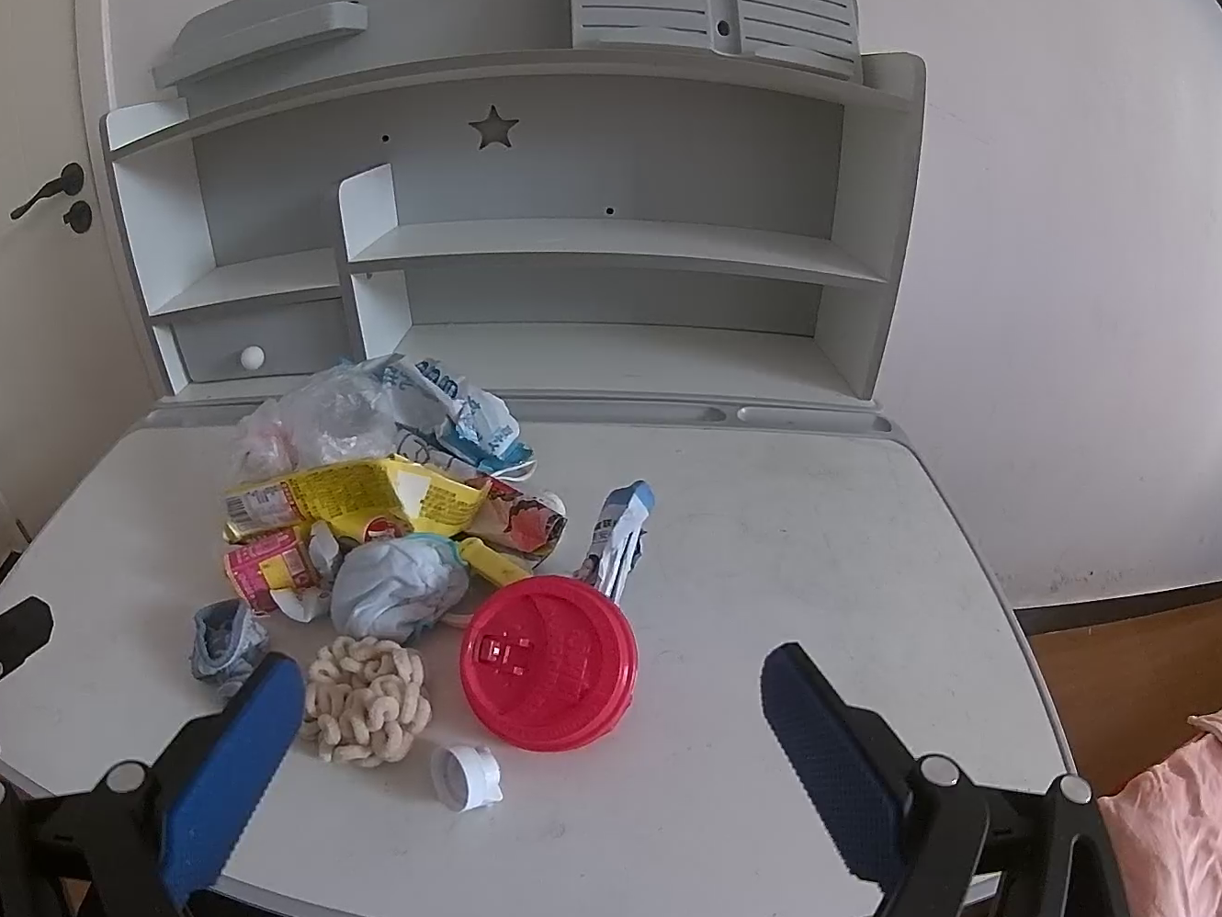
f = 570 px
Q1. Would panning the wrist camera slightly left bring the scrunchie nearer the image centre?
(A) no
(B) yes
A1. (B) yes

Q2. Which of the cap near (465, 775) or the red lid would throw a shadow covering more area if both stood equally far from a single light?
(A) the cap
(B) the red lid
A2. (B) the red lid

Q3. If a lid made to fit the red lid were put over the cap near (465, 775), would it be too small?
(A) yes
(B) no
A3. (B) no

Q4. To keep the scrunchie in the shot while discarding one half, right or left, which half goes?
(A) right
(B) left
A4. (A) right

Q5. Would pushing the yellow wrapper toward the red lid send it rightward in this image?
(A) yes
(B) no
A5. (A) yes

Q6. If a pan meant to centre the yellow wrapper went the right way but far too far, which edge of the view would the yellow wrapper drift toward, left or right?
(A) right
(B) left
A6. (A) right

